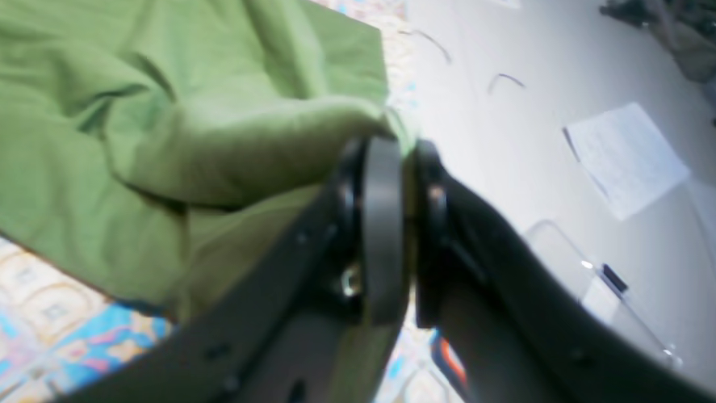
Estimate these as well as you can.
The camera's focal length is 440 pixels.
Input: The spot at (249, 90) and the spot at (174, 275): which is further from the camera?
Output: the spot at (249, 90)
Input: Which is farther away in this picture, the spot at (328, 202) or the spot at (543, 154)?
Output: the spot at (543, 154)
Input: For this image, is the camera closer to the spot at (672, 53) or not, when compared with the t-shirt near (41, 65)?
Output: no
Input: Depth estimate for the spot at (219, 35), please. (in centimeters)
Output: 41.3 cm
Input: Measure how far the spot at (219, 35) and the t-shirt near (41, 65) are from each other. (in centimeters)
Output: 13.7 cm
